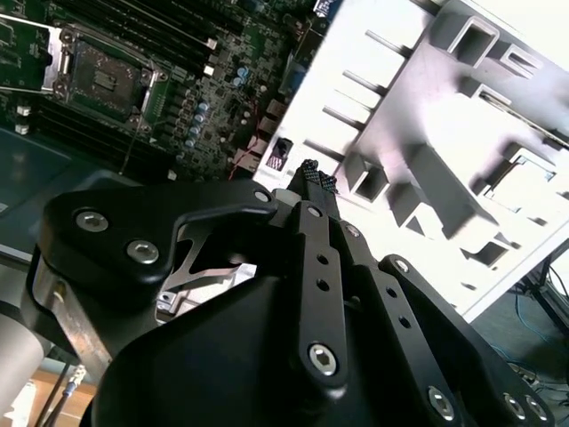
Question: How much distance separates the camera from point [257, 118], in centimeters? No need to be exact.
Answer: 33 centimetres

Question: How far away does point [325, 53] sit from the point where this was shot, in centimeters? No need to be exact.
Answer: 17 centimetres

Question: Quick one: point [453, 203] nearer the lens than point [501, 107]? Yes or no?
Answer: yes

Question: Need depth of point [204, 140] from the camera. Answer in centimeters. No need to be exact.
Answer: 36 centimetres

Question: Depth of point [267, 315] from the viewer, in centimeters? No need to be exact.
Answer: 8 centimetres

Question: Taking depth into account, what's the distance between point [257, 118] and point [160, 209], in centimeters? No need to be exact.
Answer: 26 centimetres

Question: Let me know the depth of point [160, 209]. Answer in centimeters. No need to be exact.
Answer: 9 centimetres

